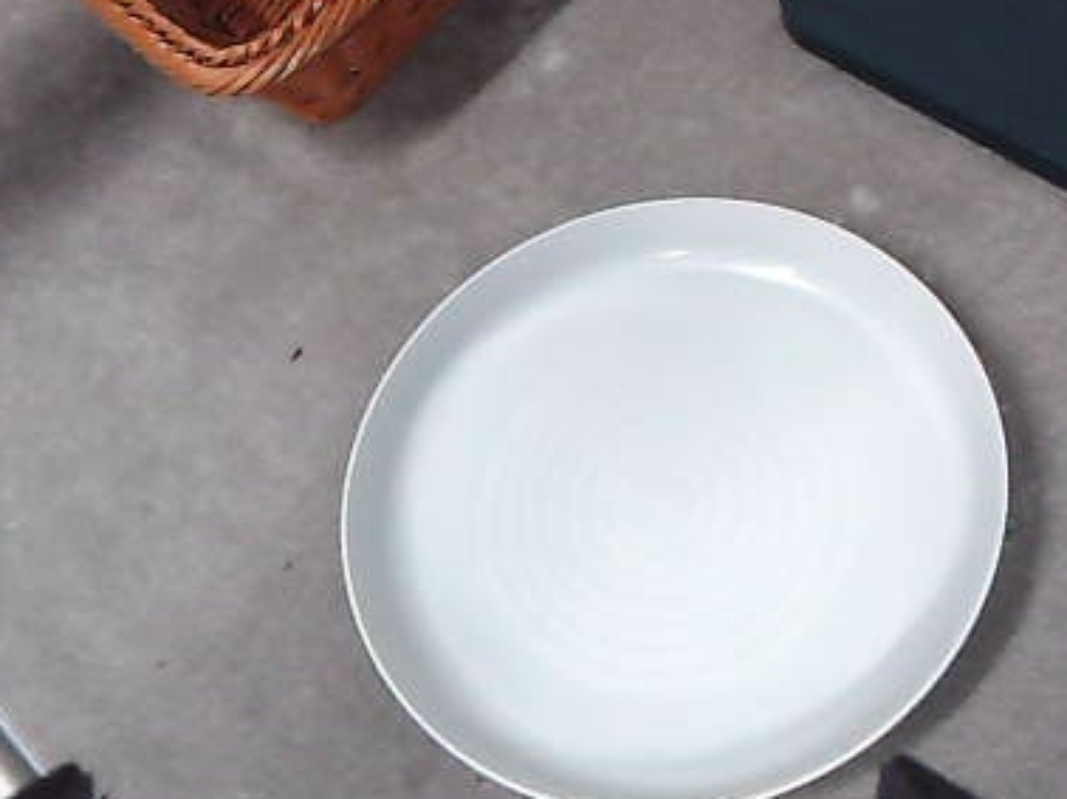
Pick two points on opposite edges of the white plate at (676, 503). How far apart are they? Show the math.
Physical span ≈ 18.5 cm
Edge pixels: (342, 509), (1009, 509)
Span in pixels = 1009 − 342 = 667 px
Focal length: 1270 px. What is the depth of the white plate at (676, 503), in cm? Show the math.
Distance = focal length × physical span / span in pixels = 1270 × 18.5 / 667 = 35.2 cm
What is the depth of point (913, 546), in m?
0.34
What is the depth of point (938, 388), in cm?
35.0
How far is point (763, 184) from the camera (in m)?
0.40
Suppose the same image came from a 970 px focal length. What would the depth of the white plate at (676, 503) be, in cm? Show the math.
Distance = focal length × physical span / span in pixels = 970 × 18.5 / 667 = 26.9 cm
